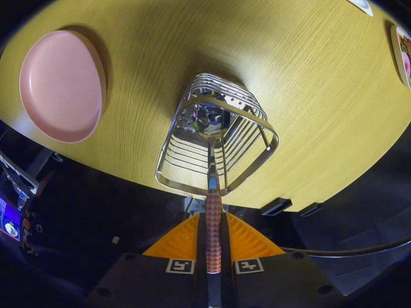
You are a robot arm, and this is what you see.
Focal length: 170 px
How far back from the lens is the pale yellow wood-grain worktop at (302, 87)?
6.7 in

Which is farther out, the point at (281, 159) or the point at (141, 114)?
the point at (281, 159)

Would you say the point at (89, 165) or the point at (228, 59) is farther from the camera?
the point at (89, 165)

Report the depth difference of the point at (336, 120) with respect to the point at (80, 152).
-2.7 in

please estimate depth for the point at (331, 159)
10.6 in

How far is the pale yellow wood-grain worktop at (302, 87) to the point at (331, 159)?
7.9 in

